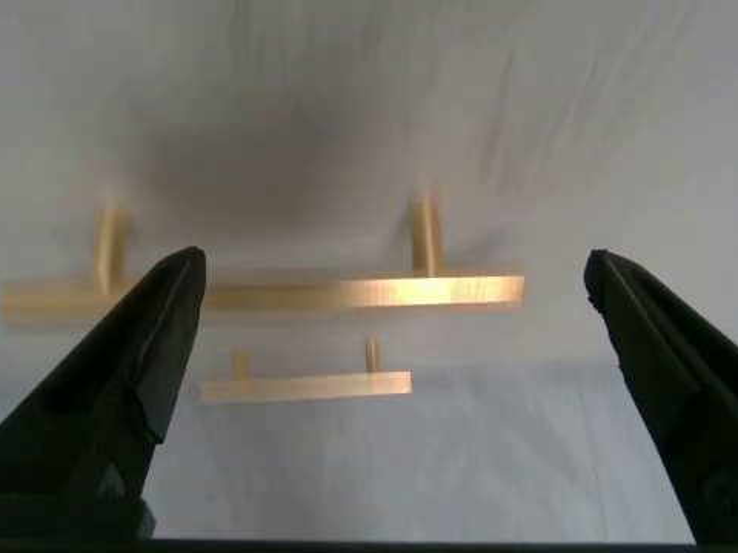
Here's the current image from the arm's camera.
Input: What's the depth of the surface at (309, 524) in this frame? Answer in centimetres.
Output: 48.4 centimetres
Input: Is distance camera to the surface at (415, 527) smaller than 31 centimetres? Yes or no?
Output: no
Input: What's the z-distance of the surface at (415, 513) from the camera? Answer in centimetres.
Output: 49.4 centimetres
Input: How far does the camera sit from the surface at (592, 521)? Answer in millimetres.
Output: 499 millimetres
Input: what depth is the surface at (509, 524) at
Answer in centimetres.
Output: 49.5 centimetres
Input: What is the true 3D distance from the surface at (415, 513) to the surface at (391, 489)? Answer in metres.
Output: 0.033 metres
